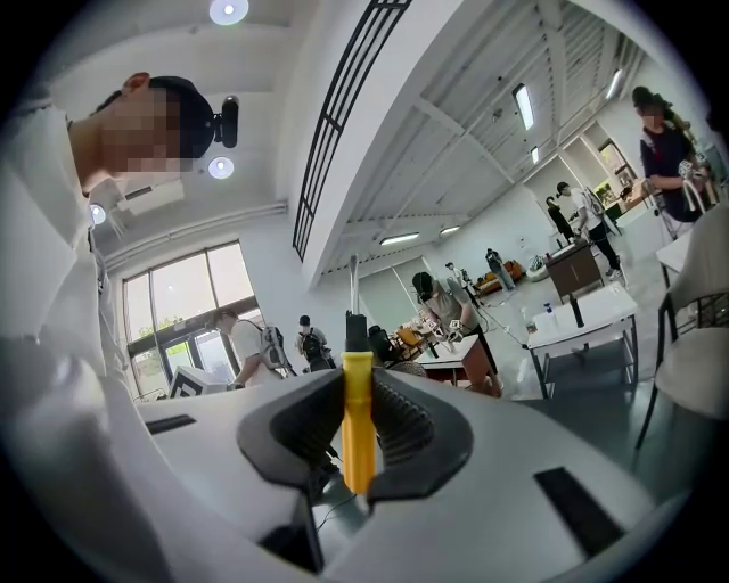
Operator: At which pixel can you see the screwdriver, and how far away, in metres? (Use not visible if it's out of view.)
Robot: 358,438, 0.09 meters
